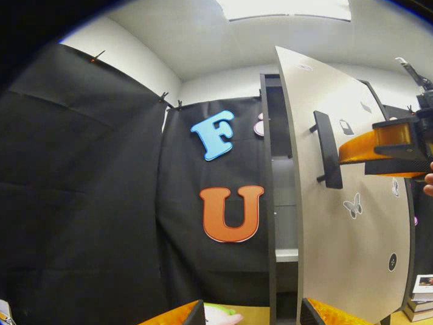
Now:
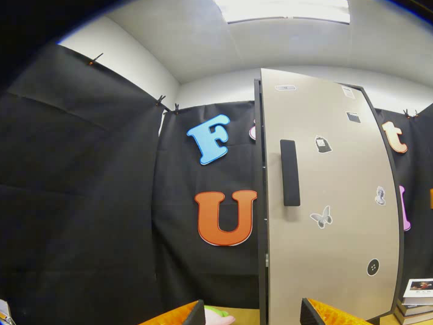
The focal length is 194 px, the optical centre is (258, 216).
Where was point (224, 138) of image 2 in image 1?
[229, 134]
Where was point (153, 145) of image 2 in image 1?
[157, 142]
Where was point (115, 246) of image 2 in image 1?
[118, 243]
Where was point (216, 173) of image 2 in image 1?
[221, 168]
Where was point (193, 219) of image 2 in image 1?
[198, 215]
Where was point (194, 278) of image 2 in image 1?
[200, 276]
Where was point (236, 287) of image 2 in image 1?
[243, 285]
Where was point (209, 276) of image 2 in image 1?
[215, 274]
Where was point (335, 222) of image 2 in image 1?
moved
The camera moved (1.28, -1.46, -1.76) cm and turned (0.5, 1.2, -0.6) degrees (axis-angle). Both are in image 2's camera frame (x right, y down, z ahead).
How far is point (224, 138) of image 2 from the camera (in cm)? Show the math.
Match in image 1: (229, 134)
Lens distortion: too large to triangulate
Depth by eye ≈ 99.4 cm
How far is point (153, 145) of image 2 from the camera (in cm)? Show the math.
Match in image 1: (157, 142)
Lens distortion: too large to triangulate
Depth by eye ≈ 88.8 cm
